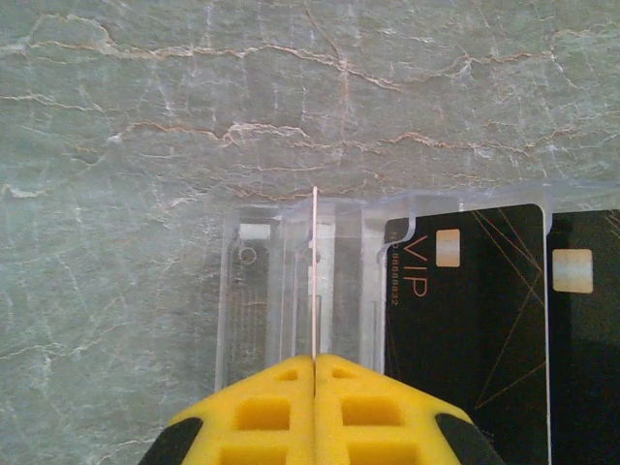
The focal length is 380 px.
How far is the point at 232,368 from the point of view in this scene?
16.5 cm

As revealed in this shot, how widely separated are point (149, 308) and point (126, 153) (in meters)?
0.07

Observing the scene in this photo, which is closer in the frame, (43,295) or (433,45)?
(43,295)

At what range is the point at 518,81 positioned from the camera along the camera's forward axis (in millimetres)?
204

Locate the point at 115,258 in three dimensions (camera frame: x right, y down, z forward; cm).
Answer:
(-8.4, 1.2, 16.0)

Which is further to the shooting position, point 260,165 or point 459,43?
point 459,43

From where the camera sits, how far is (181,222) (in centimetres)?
16.6

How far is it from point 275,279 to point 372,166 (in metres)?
0.07

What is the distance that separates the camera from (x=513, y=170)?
199 mm

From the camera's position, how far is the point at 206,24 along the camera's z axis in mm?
175

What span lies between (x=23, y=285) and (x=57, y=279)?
0.041ft

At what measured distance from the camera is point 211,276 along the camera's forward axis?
16.7cm

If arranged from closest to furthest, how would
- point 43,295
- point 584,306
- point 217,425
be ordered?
point 217,425 < point 584,306 < point 43,295

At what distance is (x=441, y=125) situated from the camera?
193 mm

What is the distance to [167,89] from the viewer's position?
169mm

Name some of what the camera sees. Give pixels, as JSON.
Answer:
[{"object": "clear plastic stand", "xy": [254, 291]}, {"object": "black VIP card", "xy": [465, 320]}]

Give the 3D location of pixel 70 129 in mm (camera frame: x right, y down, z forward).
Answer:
(-104, -43, 161)

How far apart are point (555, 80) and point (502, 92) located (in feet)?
0.12
